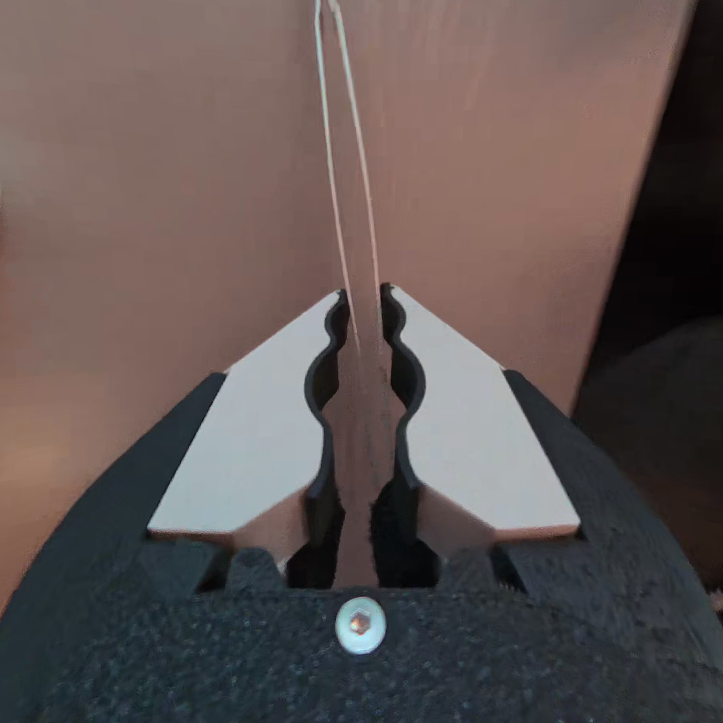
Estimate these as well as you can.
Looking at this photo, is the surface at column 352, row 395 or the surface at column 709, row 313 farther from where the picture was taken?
surface at column 709, row 313
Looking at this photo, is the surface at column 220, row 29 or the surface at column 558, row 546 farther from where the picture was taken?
surface at column 220, row 29
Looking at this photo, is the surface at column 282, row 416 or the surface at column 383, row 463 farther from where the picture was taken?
surface at column 383, row 463
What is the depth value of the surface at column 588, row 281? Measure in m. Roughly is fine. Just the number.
0.20
